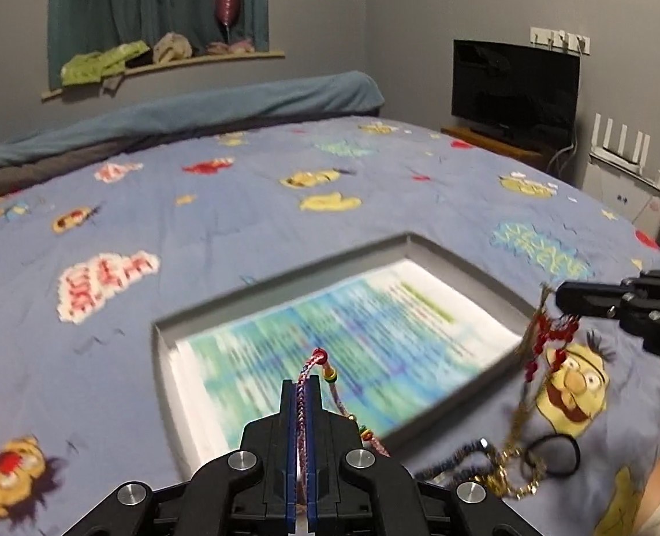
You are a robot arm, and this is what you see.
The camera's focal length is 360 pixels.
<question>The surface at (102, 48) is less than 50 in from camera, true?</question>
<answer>no</answer>
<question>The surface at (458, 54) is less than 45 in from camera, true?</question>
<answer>no</answer>
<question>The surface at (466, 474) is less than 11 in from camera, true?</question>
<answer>yes</answer>
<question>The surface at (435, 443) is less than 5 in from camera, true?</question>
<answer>no</answer>
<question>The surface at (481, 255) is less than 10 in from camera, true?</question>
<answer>no</answer>
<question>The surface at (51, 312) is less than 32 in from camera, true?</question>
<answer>yes</answer>
